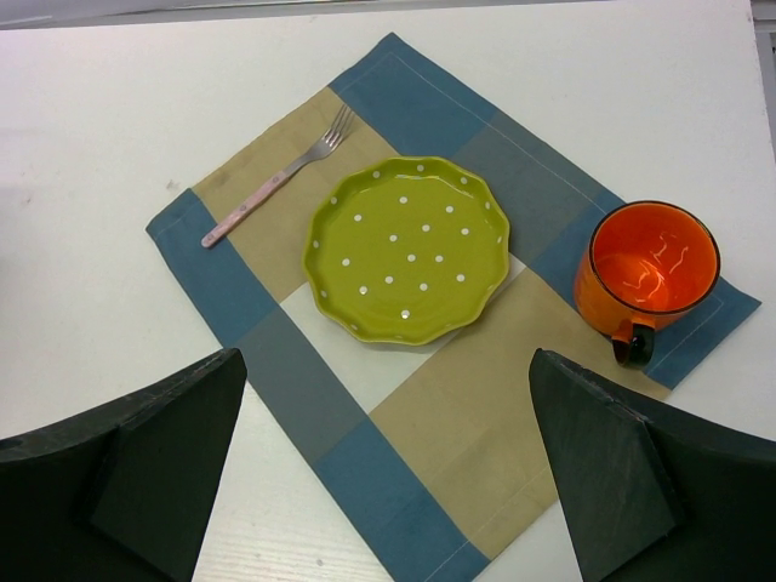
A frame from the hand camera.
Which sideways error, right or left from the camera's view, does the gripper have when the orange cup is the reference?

Left.

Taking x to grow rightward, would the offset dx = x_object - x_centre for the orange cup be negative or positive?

Positive.

